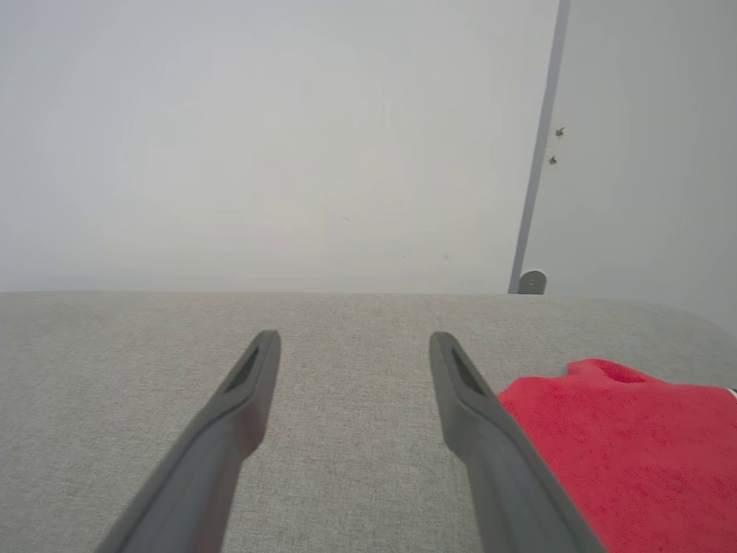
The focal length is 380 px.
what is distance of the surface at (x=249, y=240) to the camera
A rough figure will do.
60 cm
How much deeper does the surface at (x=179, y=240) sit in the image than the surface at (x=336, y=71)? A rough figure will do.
14 cm
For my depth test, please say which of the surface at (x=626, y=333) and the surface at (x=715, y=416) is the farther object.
the surface at (x=626, y=333)
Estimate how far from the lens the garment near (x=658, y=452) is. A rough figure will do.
21 cm
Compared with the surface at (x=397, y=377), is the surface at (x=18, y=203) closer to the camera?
no
